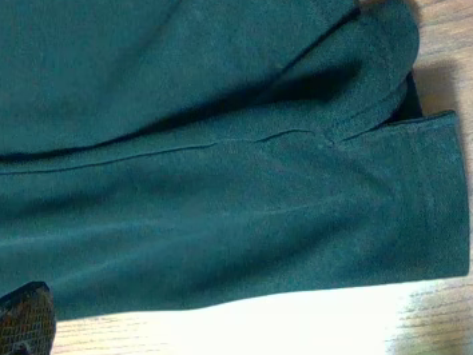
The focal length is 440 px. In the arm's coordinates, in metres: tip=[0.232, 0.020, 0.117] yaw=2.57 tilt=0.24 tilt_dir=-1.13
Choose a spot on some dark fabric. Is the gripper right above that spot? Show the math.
Dark fabric: pixel (128, 139)
Where the gripper would land: (317, 152)
Error right in the picture ≈ -0.104 m
Error up in the picture ≈ -0.001 m
Picture right, in the arm's axes = (cos(yaw), sin(yaw)) = (cos(2.57), sin(2.57)) = (-0.841, 0.541)
Picture up, in the arm's axes = (-sin(yaw), cos(yaw)) = (-0.541, -0.841)
Move = error right × picture right + error up × picture up = -0.104 × (-0.841, 0.541) + (-0.001) × (-0.541, -0.841) = (0.088, -0.055) m
New position = tip + move = (0.232, 0.020) + (0.088, -0.055) = (0.320, -0.035) m
Distance to move = √(0.088² + (-0.055)²) = 0.104 m
Lined up (within 0.02 m)? 0.104 ≥ 0.02, so no
